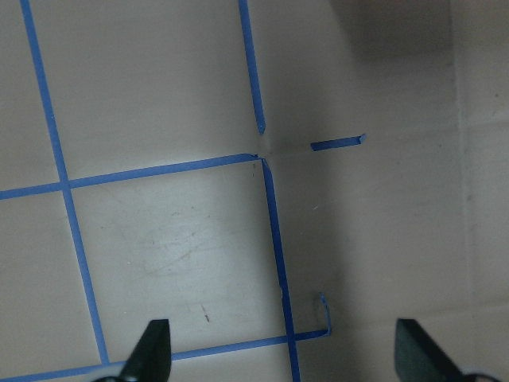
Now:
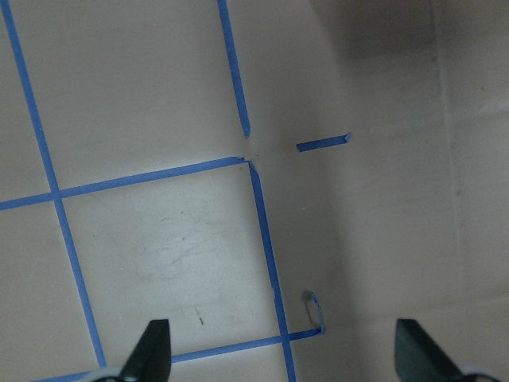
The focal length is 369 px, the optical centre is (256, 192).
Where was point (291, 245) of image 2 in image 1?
[301, 244]
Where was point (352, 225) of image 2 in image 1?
[363, 227]
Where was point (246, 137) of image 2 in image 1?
[260, 134]
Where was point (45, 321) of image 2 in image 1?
[48, 314]
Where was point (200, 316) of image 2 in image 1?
[206, 313]
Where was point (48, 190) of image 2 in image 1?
[57, 180]
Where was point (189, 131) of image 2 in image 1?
[204, 126]
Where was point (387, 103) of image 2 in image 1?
[402, 106]
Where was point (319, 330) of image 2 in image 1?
[326, 331]
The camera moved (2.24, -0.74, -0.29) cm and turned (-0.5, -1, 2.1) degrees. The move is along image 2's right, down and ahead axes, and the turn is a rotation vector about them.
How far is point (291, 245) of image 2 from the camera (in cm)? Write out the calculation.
In image 1: (301, 244)
Lens distortion: small
Corrected for the turn = (301, 244) rotated by (0.5, 1, -2.1) degrees = (309, 239)
Disparity in x = 309 - 291 = 18 px
Pixels from centre = 309 - 256 = 53 px
Depth = (focal length × move right - pixels from centre × move ahead) / disparity = (369 × 2.24 - 53 × (-0.29)) / 18 = (826.56 - (-15.37)) / 18 = 841.93 / 18 = 46.8 cm
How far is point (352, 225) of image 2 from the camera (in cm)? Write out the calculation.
In image 1: (363, 227)
Lens distortion: small
Corrected for the turn = (363, 227) rotated by (0.5, 1, -2.1) degrees = (371, 220)
Disparity in x = 371 - 352 = 19 px
Pixels from centre = 371 - 256 = 115 px
Depth = (focal length × move right - pixels from centre × move ahead) / disparity = (369 × 2.24 - 115 × (-0.29)) / 19 = (826.56 - (-33.35)) / 19 = 859.91 / 19 = 45.3 cm
